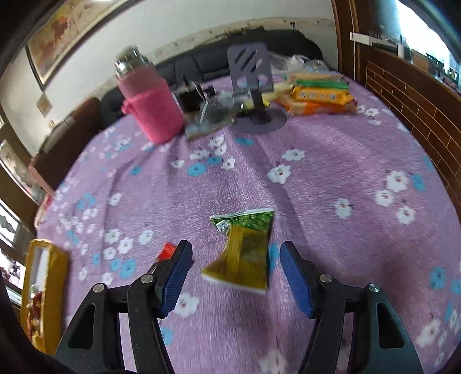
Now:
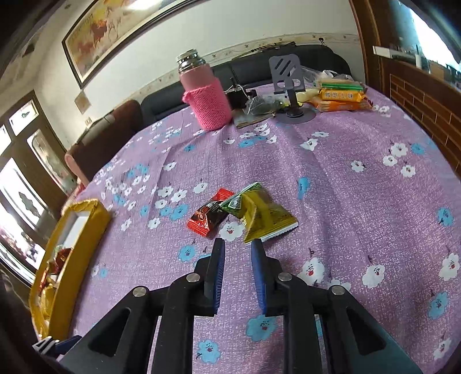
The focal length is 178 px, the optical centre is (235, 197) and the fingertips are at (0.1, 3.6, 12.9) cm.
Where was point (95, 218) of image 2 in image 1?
[54, 266]
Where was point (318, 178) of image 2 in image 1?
[290, 231]
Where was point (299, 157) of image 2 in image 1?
[265, 195]
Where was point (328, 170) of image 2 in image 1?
[304, 218]
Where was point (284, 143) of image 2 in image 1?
[244, 169]
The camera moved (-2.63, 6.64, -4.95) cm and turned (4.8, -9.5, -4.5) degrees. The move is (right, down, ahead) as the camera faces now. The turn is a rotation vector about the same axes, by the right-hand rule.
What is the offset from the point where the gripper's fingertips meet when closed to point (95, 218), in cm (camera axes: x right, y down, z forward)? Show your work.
In image 1: (54, 266)
Lens distortion: too large to triangulate
Depth by eye ≈ 23.6 cm
Right of the camera ≈ -24.2 cm
Down from the camera ≈ 3.6 cm
From the fingertips = (right, down, depth) - fingertips = (-24.2, 3.6, 23.6) - (0.1, 3.6, 12.9) = (-24.3, 0.0, 10.7) cm
Is that point where the fingertips would close? no
